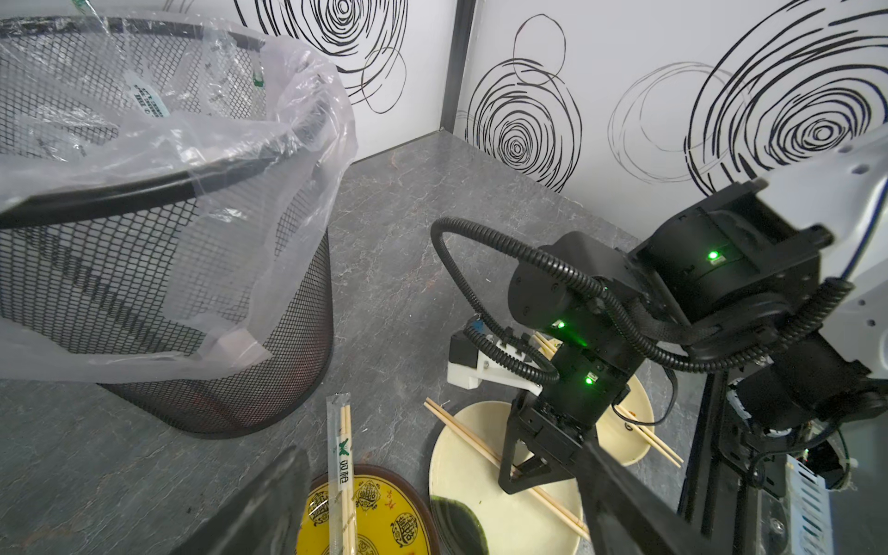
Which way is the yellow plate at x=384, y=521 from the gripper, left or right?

left

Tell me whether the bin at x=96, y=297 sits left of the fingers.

yes

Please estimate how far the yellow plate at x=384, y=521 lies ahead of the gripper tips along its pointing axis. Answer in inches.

3.7 inches

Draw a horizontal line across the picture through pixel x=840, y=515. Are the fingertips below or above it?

above

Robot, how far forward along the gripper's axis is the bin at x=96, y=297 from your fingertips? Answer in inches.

2.3 inches

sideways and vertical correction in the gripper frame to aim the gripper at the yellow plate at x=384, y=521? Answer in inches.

2.0 inches to the left / 8.6 inches down

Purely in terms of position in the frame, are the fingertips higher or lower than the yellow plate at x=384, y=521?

higher

